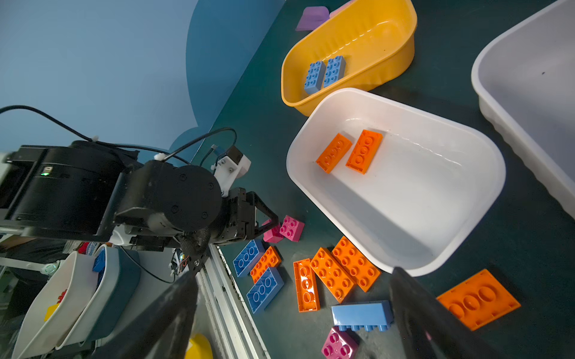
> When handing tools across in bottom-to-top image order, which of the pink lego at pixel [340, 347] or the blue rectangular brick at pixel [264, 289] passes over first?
The pink lego.
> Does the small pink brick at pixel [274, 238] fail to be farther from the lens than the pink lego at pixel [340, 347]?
No.
